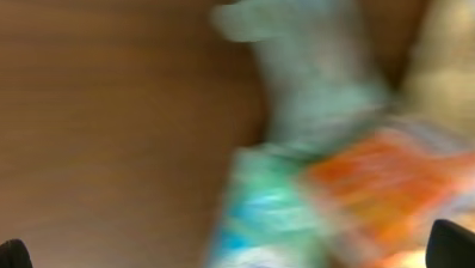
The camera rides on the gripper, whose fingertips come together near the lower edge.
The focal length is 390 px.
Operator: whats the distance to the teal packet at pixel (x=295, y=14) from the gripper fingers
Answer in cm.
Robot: 18.9cm
